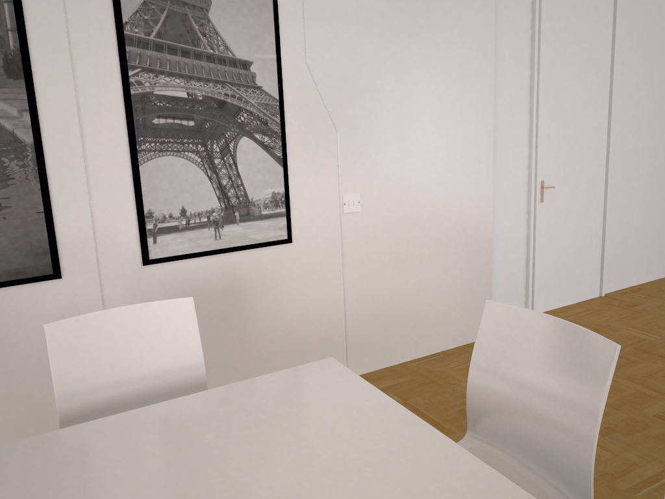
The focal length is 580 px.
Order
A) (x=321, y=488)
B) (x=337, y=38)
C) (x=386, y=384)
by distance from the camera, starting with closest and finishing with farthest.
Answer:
(x=321, y=488) < (x=337, y=38) < (x=386, y=384)

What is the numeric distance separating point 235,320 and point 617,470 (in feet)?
6.26

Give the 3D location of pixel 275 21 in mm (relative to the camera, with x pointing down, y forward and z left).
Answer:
(-1082, 2880, 287)

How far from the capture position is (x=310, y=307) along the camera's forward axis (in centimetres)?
324

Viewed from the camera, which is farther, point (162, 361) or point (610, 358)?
point (162, 361)

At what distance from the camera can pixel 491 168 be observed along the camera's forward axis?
3.74 m

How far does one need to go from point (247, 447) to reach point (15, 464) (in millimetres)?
570

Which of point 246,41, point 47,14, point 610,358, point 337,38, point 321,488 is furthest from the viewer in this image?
point 337,38

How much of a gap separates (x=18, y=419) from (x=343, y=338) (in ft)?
5.56

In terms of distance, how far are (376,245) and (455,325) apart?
873mm

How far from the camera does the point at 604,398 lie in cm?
147

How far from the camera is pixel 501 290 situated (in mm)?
4190

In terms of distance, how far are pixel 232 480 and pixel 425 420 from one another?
1.80 meters

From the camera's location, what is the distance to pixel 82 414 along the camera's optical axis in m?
1.83

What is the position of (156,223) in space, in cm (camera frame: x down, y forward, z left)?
(-7, 274, 84)

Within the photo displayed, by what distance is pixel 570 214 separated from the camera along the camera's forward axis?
439 cm

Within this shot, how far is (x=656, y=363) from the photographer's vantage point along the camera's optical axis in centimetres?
345

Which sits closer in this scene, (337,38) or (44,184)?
(44,184)

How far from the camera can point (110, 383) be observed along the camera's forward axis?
188cm

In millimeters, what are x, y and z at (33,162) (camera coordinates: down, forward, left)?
(-321, 2453, 1274)

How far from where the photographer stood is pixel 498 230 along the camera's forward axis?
13.4ft

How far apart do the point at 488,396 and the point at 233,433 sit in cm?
81

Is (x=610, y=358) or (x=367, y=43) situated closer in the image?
(x=610, y=358)
